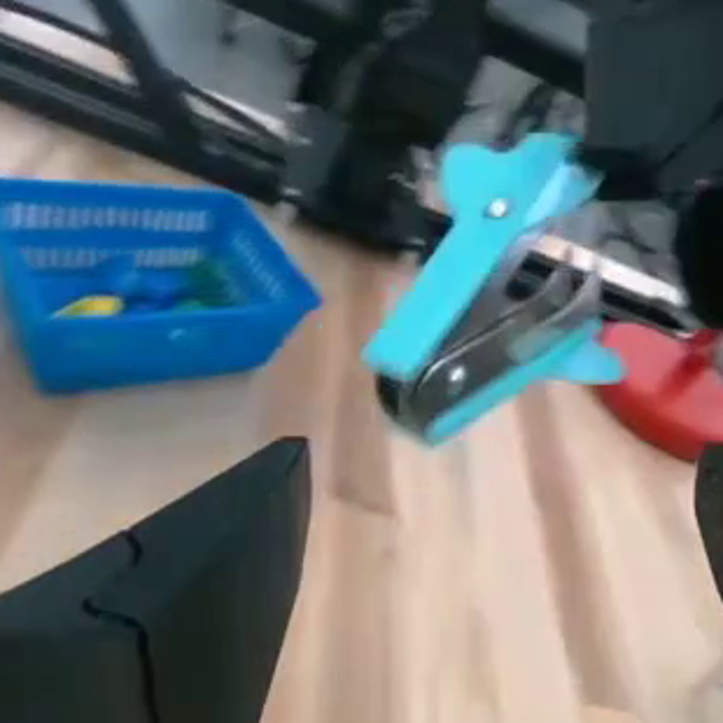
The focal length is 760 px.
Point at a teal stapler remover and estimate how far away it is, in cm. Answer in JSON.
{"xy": [467, 341], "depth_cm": 12.2}
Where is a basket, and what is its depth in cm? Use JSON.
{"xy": [68, 225], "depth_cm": 41.2}
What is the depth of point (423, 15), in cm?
51.9
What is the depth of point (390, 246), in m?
0.615
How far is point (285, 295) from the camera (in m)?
0.444
